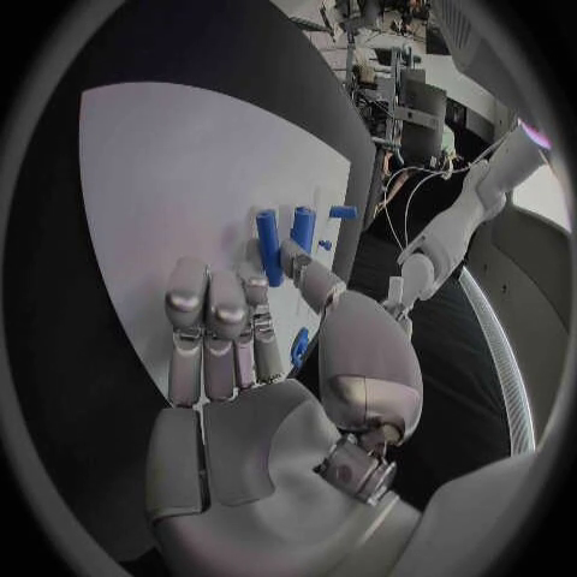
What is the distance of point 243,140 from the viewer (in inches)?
3.84

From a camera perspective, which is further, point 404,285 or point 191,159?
point 404,285

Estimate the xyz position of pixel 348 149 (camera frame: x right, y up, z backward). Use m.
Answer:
(0.129, 0.224, -0.267)

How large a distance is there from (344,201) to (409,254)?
0.204 m

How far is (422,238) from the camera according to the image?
30.2cm

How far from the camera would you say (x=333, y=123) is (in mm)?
193

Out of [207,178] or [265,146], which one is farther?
[265,146]

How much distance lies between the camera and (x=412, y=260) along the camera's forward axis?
0.949 ft

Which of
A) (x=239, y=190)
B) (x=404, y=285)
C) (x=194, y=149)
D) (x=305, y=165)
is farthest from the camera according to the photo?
(x=404, y=285)

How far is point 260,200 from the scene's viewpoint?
5.21 inches

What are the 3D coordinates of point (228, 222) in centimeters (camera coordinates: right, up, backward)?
(-4.1, 3.9, -11.4)

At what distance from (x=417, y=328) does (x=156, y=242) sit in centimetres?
162.7

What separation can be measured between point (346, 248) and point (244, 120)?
0.474 metres

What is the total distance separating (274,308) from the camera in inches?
8.40

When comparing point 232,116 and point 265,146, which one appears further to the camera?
point 265,146

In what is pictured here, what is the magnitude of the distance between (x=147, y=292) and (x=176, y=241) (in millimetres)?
31

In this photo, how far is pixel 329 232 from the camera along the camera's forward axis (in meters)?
0.299

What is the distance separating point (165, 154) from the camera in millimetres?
61

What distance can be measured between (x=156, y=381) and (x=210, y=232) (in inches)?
3.98

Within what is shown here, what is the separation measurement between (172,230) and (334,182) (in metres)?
0.257

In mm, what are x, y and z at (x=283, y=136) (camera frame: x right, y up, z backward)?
(-1, 113, -126)

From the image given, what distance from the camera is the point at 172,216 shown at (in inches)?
3.07

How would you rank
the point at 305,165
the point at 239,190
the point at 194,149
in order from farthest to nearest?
the point at 305,165, the point at 239,190, the point at 194,149
